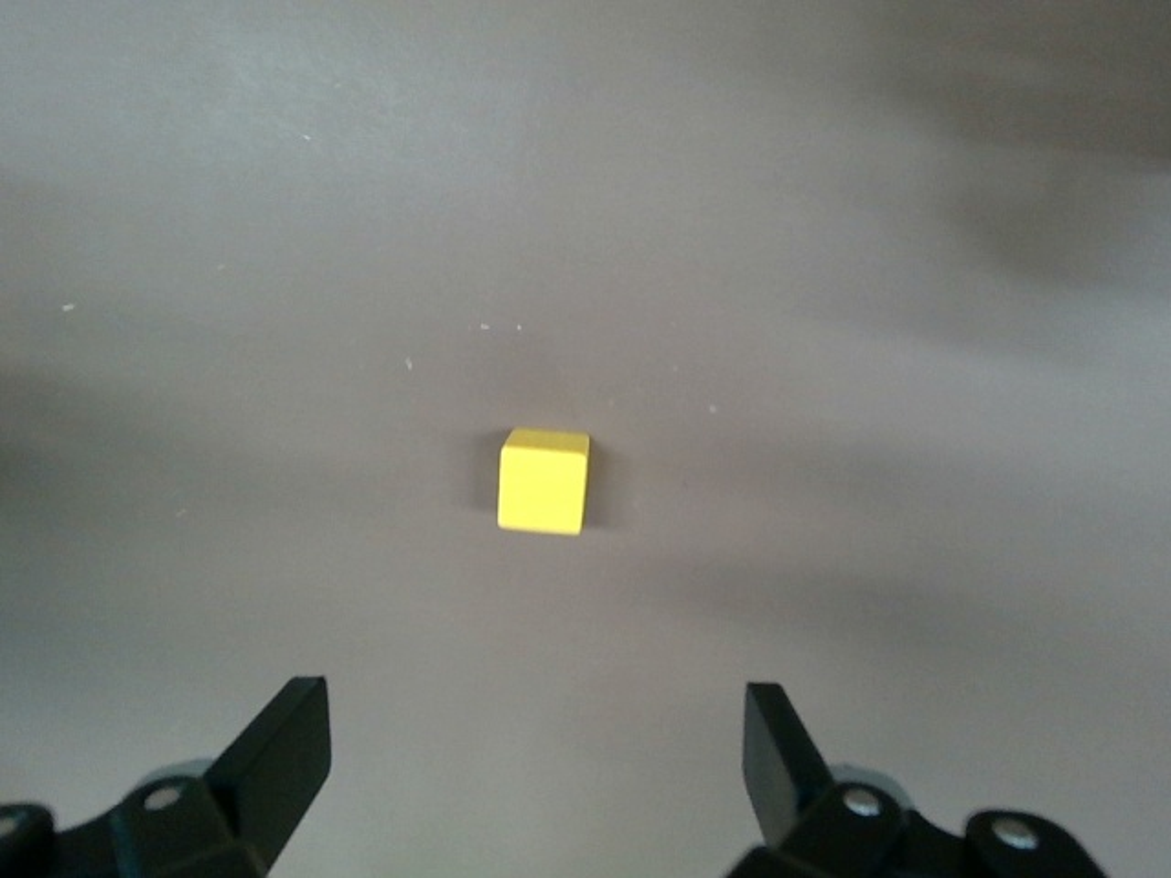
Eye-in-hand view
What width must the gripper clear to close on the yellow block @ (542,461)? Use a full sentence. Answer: The physical width of the yellow block @ (542,461) comes out to 4.8 centimeters.
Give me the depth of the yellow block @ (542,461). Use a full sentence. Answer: The camera sees the yellow block @ (542,461) at a depth of 40.6 centimeters.
